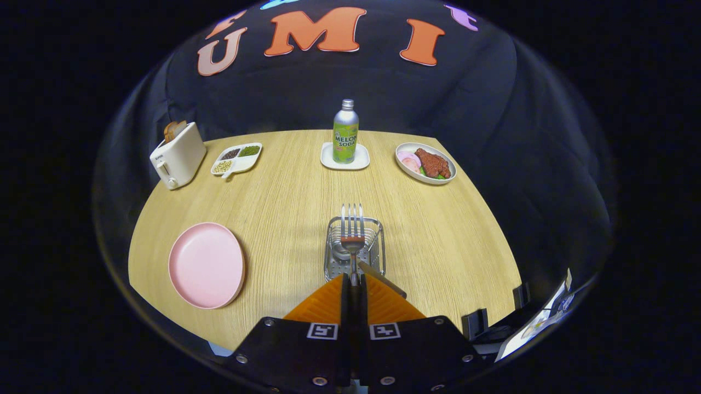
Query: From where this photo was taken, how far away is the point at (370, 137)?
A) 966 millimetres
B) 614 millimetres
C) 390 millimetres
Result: B)
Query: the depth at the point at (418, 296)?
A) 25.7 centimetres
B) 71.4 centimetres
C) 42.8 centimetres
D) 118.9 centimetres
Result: A)
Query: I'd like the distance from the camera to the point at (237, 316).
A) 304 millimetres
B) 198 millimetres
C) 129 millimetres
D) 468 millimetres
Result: B)
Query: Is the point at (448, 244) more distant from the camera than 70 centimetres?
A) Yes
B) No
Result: B)
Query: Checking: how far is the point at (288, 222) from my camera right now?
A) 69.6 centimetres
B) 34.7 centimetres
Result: B)
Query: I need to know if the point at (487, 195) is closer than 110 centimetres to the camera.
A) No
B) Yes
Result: B)
